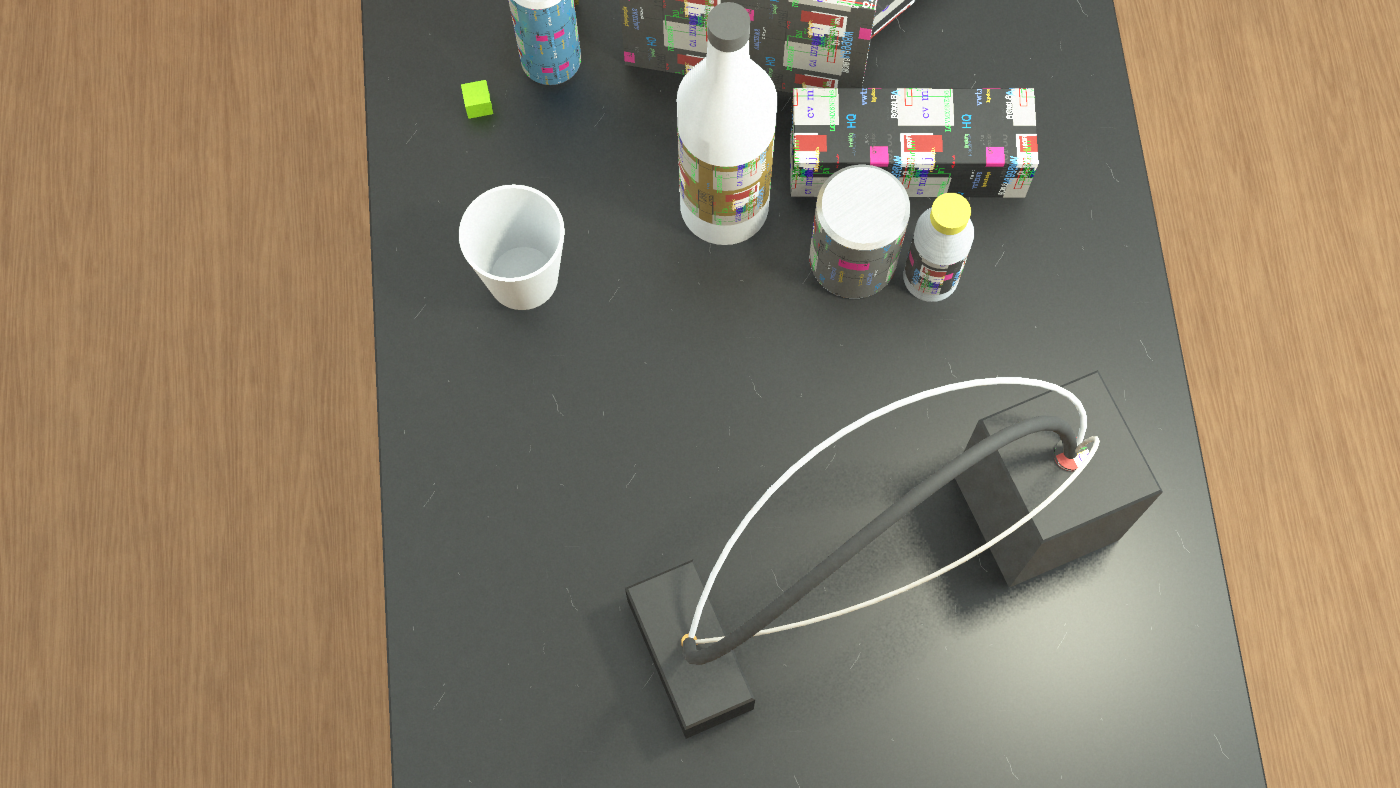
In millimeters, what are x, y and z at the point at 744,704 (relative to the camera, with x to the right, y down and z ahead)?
(33, 233, 1330)

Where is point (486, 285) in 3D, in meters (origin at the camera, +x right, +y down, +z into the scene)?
(-0.174, -0.089, 1.448)

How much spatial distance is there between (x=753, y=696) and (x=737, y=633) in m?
0.151

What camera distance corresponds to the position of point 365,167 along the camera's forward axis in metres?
2.246

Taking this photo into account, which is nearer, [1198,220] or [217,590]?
[217,590]

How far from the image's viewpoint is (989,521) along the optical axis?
138.5 cm

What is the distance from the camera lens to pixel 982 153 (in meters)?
1.458

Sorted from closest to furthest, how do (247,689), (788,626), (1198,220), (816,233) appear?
1. (788,626)
2. (816,233)
3. (247,689)
4. (1198,220)

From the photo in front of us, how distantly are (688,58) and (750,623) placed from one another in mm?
560

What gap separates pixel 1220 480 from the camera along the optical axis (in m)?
2.110

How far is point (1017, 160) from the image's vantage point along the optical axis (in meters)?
1.456

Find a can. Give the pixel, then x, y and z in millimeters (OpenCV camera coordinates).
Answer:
(858,230), at (124, -128, 1388)

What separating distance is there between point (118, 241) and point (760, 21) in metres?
1.097

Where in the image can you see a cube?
(477, 99)

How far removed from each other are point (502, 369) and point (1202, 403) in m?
1.023

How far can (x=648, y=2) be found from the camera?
1453mm

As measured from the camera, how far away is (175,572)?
207.8cm

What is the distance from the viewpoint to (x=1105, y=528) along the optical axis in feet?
4.364

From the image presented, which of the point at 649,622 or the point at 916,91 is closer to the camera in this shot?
the point at 649,622
